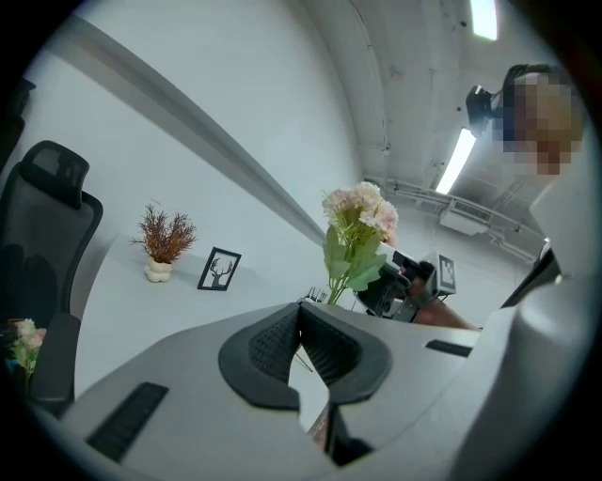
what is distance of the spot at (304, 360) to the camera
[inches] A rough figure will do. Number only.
15

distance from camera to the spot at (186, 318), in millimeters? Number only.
331

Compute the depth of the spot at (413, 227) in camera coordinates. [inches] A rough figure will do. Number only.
104

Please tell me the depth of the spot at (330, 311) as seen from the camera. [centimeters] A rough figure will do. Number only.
9

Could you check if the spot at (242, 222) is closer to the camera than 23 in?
no

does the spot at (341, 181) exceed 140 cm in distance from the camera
yes

